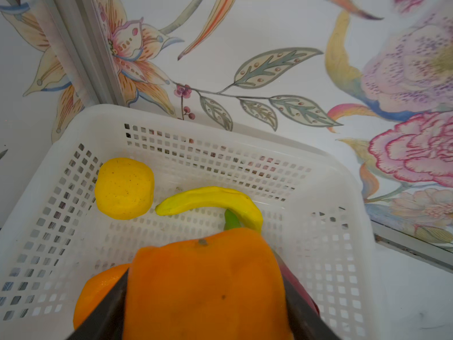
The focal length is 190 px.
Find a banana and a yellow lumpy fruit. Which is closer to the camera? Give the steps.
Banana: pixel (212, 196), depth: about 27.1 cm
Yellow lumpy fruit: pixel (124, 189), depth: about 22.2 cm
Comparison: 22.2 < 27.1
Answer: yellow lumpy fruit
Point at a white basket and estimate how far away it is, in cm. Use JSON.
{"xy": [57, 242], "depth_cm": 20.6}
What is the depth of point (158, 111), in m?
0.32
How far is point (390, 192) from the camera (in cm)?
29.2
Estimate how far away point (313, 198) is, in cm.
26.7
